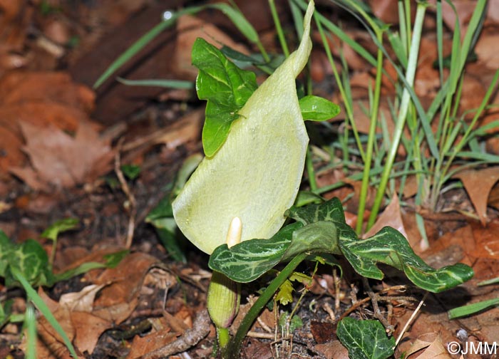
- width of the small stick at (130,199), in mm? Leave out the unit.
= 6
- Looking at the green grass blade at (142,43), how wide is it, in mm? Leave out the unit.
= 8
